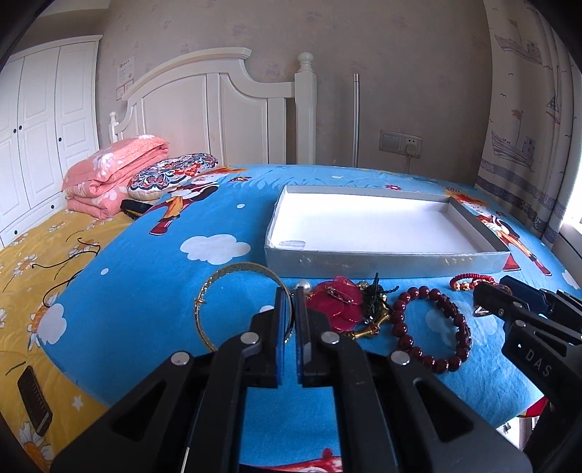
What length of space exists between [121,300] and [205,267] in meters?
0.101

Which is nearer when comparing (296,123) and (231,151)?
(296,123)

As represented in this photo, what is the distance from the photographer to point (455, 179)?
2.424 feet

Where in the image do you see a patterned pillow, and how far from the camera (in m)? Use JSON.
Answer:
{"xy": [171, 175], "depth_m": 0.651}

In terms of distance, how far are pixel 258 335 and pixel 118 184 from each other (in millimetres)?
1104

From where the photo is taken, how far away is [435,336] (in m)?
0.140

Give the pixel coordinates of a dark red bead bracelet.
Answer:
(433, 328)

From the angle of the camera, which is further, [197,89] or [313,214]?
[197,89]

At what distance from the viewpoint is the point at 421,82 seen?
603 mm

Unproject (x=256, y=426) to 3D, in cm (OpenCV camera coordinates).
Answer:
(-2.0, 10.8, 9.5)

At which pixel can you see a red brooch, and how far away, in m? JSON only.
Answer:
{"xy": [340, 302], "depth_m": 0.155}

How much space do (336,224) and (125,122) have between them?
1680mm

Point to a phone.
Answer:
(35,400)

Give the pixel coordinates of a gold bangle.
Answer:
[218,284]

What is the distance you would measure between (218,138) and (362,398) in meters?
1.123

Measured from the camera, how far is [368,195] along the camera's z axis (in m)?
0.332

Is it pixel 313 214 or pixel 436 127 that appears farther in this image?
pixel 436 127

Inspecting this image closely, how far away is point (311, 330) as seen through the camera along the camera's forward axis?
0.081 meters

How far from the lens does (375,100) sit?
0.714 metres

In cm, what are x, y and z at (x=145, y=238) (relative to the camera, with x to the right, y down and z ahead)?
(-20.8, -0.2, 27.5)

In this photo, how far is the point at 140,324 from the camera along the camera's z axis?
15.3cm

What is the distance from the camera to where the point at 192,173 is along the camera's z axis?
0.674 metres
